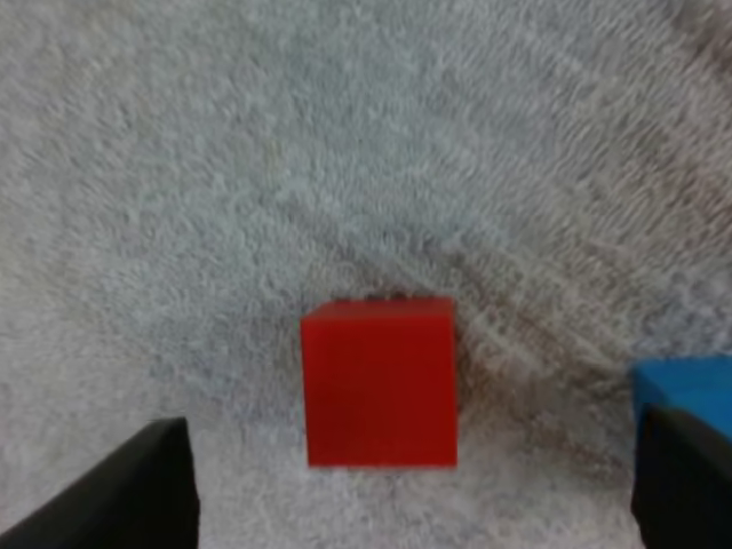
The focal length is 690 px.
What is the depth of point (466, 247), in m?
0.20
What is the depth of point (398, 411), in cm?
17.1
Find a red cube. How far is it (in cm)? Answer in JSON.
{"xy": [380, 383], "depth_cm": 17.0}
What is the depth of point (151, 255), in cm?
21.1
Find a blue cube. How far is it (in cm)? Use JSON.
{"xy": [685, 395], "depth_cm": 17.7}
